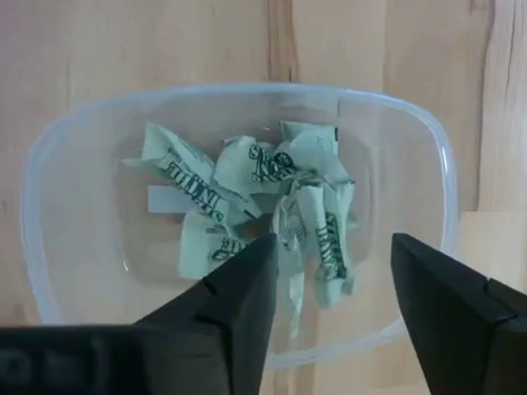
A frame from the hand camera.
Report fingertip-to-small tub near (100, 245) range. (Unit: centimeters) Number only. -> 11.1
